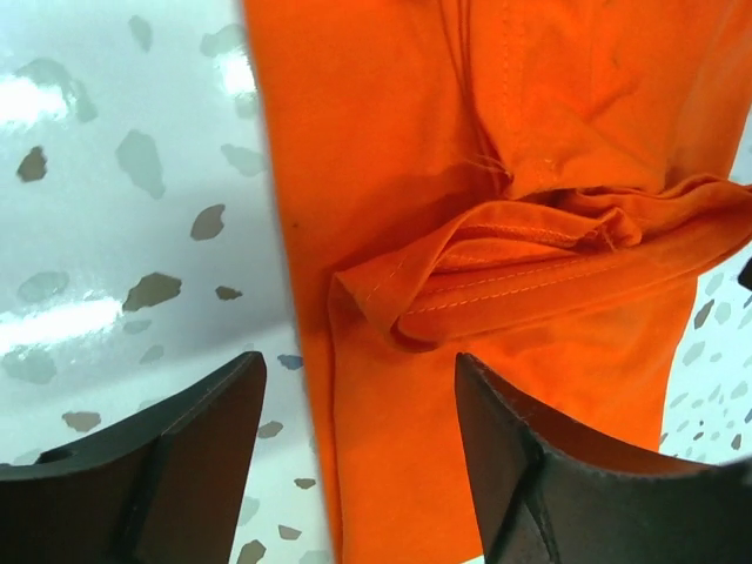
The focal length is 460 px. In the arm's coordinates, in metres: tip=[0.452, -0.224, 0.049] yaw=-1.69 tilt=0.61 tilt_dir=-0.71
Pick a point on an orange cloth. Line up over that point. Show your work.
Orange cloth: pixel (505, 193)
Going straight down, the gripper lands at: (334, 328)
Offset right in the image ≈ 0.057 m
Offset up in the image ≈ 0.050 m
Image right, in the arm's axes = (cos(yaw), sin(yaw)) = (cos(-1.69), sin(-1.69)) = (-0.119, -0.993)
Image up, in the arm's axes = (-sin(yaw), cos(yaw)) = (0.993, -0.119)
Move = offset right × image right + offset up × image up = 0.057 × (-0.119, -0.993) + 0.050 × (0.993, -0.119) = (0.043, -0.063) m
New position = tip + move = (0.452, -0.224) + (0.043, -0.063) = (0.495, -0.287) m
Distance to move = √(0.043² + (-0.063)²) = 0.076 m
Lined up before the move (within 0.02 m)? 0.076 ≥ 0.02, so no
